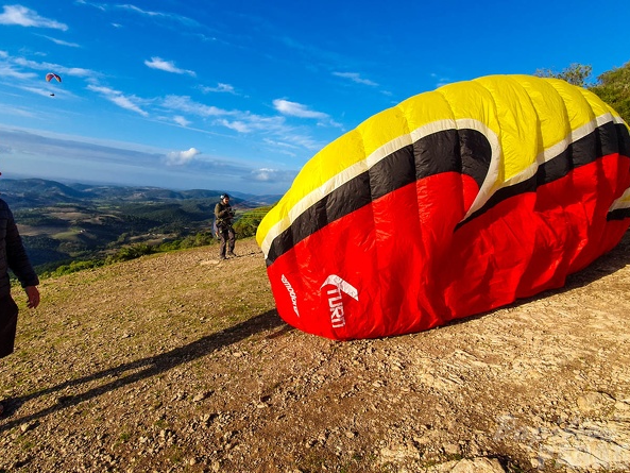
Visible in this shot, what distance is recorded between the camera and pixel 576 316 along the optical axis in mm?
4762

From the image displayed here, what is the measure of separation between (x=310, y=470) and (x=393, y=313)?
2283 mm

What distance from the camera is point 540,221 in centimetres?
507

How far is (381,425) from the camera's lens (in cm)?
324

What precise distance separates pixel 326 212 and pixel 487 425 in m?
2.72

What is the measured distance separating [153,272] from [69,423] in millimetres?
7705

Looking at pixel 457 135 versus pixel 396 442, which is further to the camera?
pixel 457 135

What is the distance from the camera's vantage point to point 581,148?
5.30 m

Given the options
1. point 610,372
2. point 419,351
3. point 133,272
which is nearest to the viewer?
point 610,372

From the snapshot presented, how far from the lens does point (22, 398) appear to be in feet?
13.1

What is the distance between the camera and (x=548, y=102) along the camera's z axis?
17.5ft

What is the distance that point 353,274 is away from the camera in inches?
179

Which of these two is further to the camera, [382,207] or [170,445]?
[382,207]

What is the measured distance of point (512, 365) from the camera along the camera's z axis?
392 centimetres

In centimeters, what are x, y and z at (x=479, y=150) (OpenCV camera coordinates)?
(213, -112, 482)

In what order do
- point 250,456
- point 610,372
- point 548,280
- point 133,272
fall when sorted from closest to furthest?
1. point 250,456
2. point 610,372
3. point 548,280
4. point 133,272

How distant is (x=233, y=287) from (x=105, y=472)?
5526 millimetres

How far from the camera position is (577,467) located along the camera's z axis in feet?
8.46

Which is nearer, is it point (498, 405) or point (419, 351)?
point (498, 405)

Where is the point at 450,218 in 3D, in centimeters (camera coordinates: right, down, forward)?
(170, -23, 466)

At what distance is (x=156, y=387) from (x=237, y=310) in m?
2.65

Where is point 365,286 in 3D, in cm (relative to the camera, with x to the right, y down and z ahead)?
(62, 62, 454)

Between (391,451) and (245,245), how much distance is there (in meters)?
12.2
